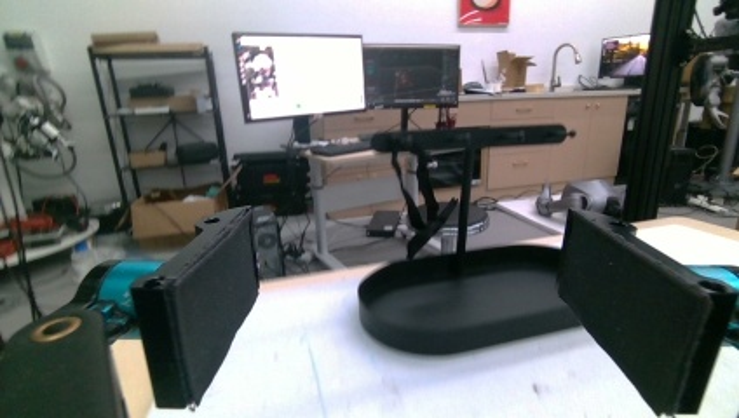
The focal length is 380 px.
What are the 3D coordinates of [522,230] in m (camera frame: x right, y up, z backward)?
(1.003, -0.143, -2.492)

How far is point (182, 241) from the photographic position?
93.57 inches

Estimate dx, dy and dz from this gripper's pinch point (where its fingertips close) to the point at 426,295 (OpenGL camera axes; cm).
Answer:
(5.9, -9.7, -34.5)

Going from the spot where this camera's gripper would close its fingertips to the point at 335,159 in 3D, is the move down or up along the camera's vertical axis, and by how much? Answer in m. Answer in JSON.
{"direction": "up", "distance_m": 0.202}

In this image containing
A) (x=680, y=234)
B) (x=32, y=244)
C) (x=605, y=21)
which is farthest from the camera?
(x=605, y=21)

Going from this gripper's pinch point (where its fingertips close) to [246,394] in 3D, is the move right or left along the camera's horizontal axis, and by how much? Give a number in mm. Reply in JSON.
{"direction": "left", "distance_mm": 113}

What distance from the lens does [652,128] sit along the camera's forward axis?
4.219 feet

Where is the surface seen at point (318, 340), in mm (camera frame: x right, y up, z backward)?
(-52, -132, -381)

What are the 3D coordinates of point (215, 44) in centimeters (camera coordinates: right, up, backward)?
(-114.4, 122.0, -278.4)

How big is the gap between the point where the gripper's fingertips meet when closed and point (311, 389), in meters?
0.257

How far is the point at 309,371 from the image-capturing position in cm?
33.7

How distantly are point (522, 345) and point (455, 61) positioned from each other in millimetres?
1895

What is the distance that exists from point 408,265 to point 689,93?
387.2 cm

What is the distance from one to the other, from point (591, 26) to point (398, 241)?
2.884 m

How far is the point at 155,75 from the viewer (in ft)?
9.112

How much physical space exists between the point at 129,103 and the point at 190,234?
1.114 m

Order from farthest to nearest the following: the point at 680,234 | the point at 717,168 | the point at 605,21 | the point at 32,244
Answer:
the point at 605,21 > the point at 717,168 > the point at 32,244 > the point at 680,234

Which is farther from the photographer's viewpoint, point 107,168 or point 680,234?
point 107,168

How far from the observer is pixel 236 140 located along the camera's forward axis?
2995 millimetres

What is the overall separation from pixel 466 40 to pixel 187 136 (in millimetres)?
2437

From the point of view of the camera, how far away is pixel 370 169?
2.765 meters

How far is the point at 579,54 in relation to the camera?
3.514 metres

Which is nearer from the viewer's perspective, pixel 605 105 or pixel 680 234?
pixel 680 234

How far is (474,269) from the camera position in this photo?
509 millimetres

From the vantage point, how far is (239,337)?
1.281 feet

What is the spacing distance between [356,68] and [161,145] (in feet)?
6.213

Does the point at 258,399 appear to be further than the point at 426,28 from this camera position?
No
